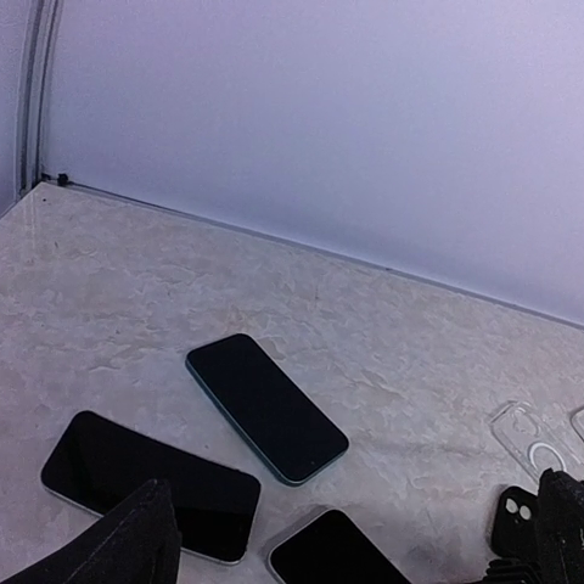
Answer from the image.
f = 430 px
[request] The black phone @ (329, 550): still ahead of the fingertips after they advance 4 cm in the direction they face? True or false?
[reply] true
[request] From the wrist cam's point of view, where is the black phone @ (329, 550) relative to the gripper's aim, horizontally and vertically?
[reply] Aligning the claw with the black phone @ (329, 550) in the gripper's own frame takes 1.6 cm to the left and 18.3 cm down.
